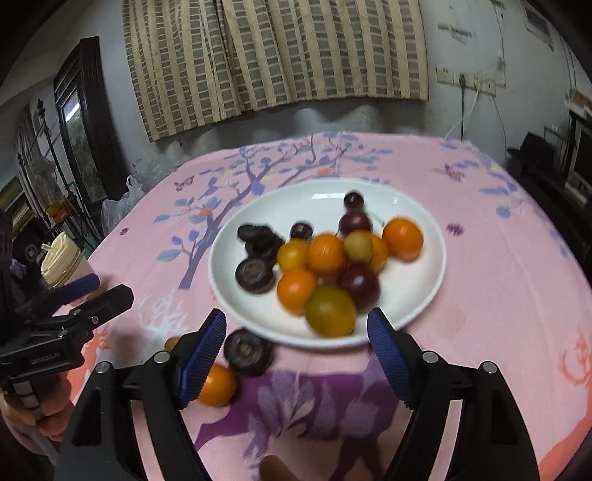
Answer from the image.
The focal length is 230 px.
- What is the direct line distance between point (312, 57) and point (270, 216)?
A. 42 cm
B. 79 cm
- B. 79 cm
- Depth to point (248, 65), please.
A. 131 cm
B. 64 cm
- B. 64 cm
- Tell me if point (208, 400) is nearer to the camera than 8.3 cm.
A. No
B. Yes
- A. No
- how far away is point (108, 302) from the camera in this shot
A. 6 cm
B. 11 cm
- B. 11 cm
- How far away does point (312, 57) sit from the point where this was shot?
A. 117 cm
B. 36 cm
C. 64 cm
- C. 64 cm
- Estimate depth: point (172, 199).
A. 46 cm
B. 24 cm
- A. 46 cm
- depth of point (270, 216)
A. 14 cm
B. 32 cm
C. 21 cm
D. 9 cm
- B. 32 cm
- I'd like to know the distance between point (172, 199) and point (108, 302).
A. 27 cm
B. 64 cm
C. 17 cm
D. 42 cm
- D. 42 cm
